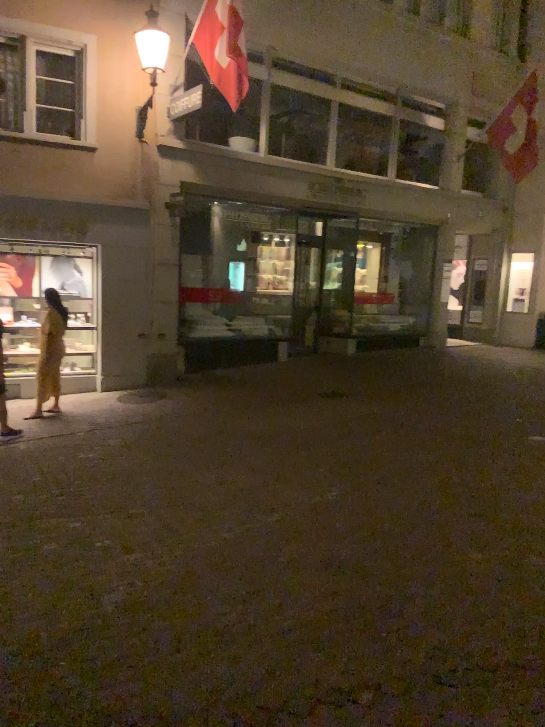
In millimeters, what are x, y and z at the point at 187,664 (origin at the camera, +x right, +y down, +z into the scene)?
(-355, 1305, 2557)

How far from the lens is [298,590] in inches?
123

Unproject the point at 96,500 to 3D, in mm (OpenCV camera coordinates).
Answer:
(-1332, 1099, 4609)

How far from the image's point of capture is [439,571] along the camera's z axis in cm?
327

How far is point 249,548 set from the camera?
3.66 metres

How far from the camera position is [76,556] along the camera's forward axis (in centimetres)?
365

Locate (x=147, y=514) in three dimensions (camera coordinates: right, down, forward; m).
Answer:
(-0.88, 1.12, 4.28)

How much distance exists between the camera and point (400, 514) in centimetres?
411

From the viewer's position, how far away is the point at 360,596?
9.97ft

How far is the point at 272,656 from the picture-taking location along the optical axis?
2.59 metres

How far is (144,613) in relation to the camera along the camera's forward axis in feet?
9.75

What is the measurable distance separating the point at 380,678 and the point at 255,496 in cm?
223

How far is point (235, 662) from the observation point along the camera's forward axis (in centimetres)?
256

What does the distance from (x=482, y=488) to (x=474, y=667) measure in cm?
220

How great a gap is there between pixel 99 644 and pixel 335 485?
240 cm
